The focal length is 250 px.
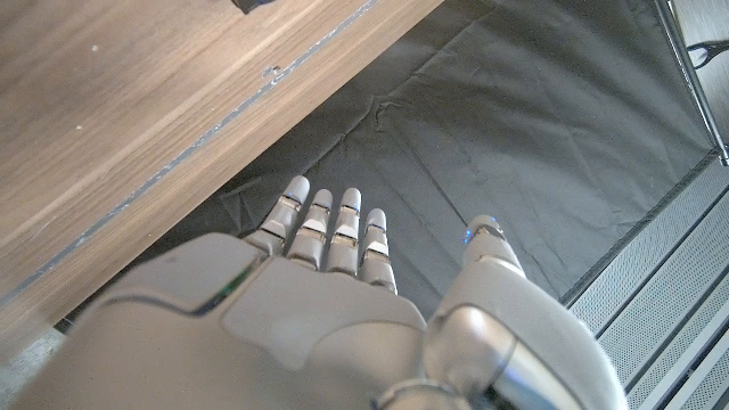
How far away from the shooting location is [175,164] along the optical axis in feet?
0.925

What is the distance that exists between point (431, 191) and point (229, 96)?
0.495m

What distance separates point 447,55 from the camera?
63.7 cm

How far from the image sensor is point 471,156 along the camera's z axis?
0.658 m

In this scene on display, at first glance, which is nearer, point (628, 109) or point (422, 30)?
point (422, 30)

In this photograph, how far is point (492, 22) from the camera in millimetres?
655

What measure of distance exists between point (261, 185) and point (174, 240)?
0.679 feet

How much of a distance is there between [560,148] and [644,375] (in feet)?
3.479

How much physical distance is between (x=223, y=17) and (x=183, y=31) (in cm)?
2.6

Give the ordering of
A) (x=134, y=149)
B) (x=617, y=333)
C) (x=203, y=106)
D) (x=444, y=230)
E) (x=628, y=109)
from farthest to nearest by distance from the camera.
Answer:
(x=617, y=333), (x=628, y=109), (x=444, y=230), (x=203, y=106), (x=134, y=149)

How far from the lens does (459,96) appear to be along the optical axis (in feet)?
2.123

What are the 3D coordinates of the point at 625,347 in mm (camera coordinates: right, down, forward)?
(1045, 504, 1030)

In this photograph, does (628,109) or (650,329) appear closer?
(628,109)

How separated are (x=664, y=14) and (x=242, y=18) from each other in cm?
116.4

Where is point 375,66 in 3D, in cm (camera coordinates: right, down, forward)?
(1.5, -32.3, 60.0)

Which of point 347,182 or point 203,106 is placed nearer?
point 203,106

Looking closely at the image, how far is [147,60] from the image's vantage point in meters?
0.146

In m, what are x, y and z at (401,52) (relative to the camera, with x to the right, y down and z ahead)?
(0.079, -0.361, 0.614)

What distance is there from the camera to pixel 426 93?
24.81 inches

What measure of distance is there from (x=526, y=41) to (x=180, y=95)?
815 mm

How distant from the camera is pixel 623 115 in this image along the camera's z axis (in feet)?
2.420

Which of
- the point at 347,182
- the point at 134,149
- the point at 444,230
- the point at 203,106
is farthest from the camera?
the point at 444,230

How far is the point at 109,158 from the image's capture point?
19.3cm
